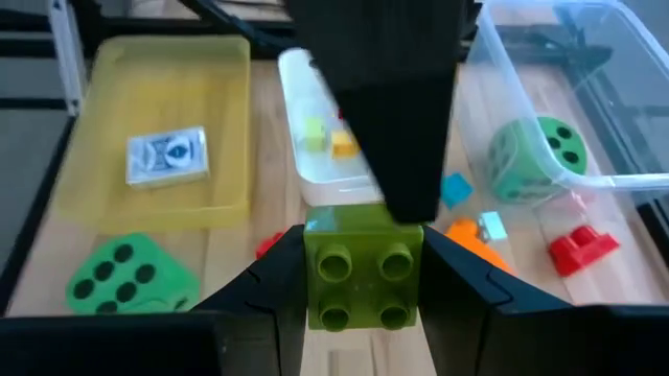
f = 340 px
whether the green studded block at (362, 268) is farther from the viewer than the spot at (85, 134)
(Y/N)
N

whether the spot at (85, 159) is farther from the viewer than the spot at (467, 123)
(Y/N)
N

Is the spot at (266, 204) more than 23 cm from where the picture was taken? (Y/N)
Y

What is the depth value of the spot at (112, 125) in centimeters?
The depth is 43.8 cm.

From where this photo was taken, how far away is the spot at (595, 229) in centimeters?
The camera is 41.8 cm from the spot at (595, 229).

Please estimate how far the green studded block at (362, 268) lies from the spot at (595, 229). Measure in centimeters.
~45.8 cm

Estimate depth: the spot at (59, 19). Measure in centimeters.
The spot at (59, 19) sits about 42.8 cm away.

